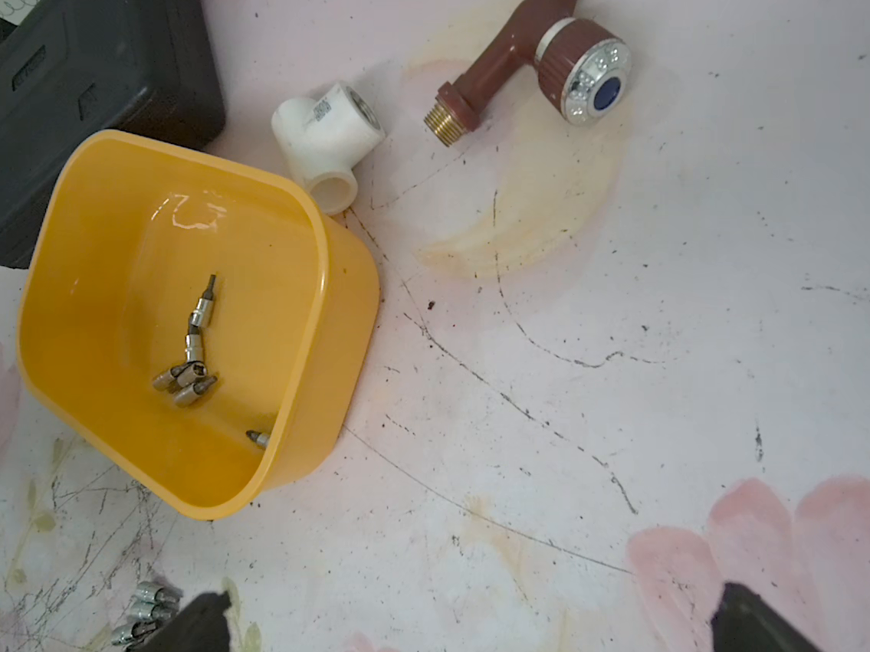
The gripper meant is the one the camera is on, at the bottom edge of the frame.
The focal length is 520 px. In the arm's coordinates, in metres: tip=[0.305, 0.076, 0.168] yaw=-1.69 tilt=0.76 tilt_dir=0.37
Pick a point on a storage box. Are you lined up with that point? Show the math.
Storage box: at (349, 319)
Spot straight below the gripper: (608, 506)
Error right in the picture ≈ -0.119 m
Error up in the picture ≈ 0.082 m
Picture right, in the arm's axes = (cos(yaw), sin(yaw)) = (cos(-1.69), sin(-1.69)) = (-0.119, -0.993)
Picture up, in the arm's axes = (-sin(yaw), cos(yaw)) = (0.993, -0.119)
Move = error right · picture right + error up · picture up = -0.119 · (-0.119, -0.993) + 0.082 · (0.993, -0.119) = (0.096, 0.108) m
Goal = tip + move = (0.305, 0.076) + (0.096, 0.108) = (0.401, 0.184) m
Length of the move = √(0.096² + 0.108²) = 0.144 m
Lined up (within 0.02 m)? 0.144 ≥ 0.02, so no
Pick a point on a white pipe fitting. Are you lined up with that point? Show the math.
White pipe fitting: at (326, 144)
Spot straight below the gripper: (608, 506)
Error right in the picture ≈ -0.140 m
Error up in the picture ≈ 0.177 m
Picture right, in the arm's axes = (cos(yaw), sin(yaw)) = (cos(-1.69), sin(-1.69)) = (-0.119, -0.993)
Picture up, in the arm's axes = (-sin(yaw), cos(yaw)) = (0.993, -0.119)
Move = error right · picture right + error up · picture up = -0.140 · (-0.119, -0.993) + 0.177 · (0.993, -0.119) = (0.192, 0.118) m
Goal = tip + move = (0.305, 0.076) + (0.192, 0.118) = (0.497, 0.194) m
Length of the move = √(0.192² + 0.118²) = 0.225 m
Lined up (within 0.02 m)? 0.225 ≥ 0.02, so no
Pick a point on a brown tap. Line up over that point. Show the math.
Brown tap: at (540, 49)
Spot straight below the gripper: (608, 506)
Error right in the picture ≈ -0.016 m
Error up in the picture ≈ 0.194 m
Picture right, in the arm's axes = (cos(yaw), sin(yaw)) = (cos(-1.69), sin(-1.69)) = (-0.119, -0.993)
Picture up, in the arm's axes = (-sin(yaw), cos(yaw)) = (0.993, -0.119)
Move = error right · picture right + error up · picture up = -0.016 · (-0.119, -0.993) + 0.194 · (0.993, -0.119) = (0.195, -0.007) m
Goal = tip + move = (0.305, 0.076) + (0.195, -0.007) = (0.500, 0.069) m
Length of the move = √(0.195² + (-0.007)²) = 0.195 m
Lined up to begin with (within 0.02 m)? 0.195 ≥ 0.02, so no
